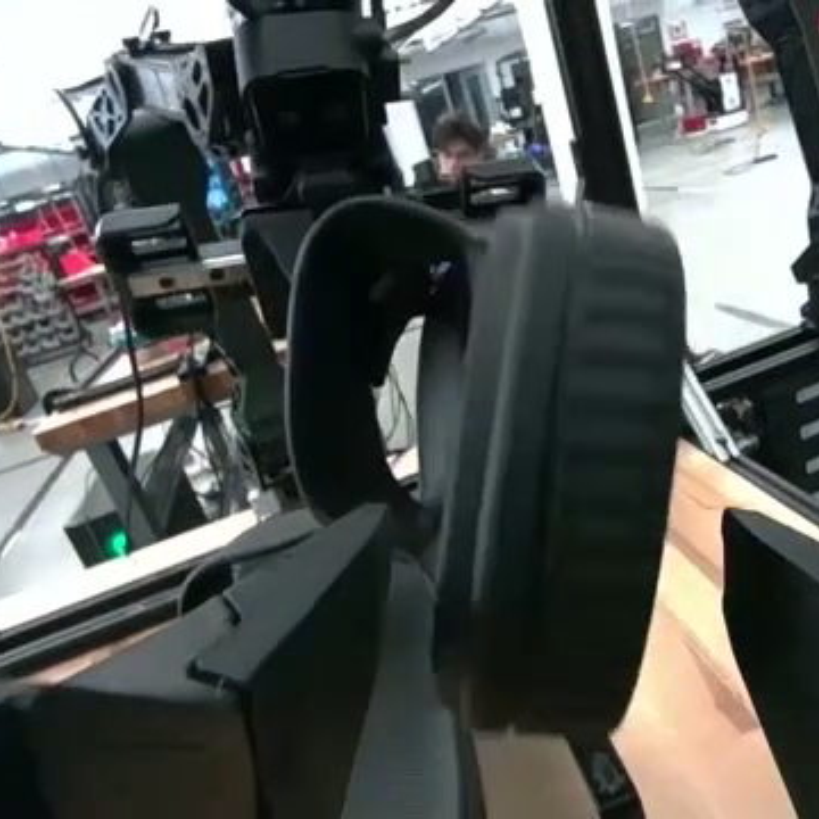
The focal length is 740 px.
the black slide located at (553, 431) left-right offset from the gripper axis: 0.1 inches left
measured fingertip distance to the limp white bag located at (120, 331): not visible
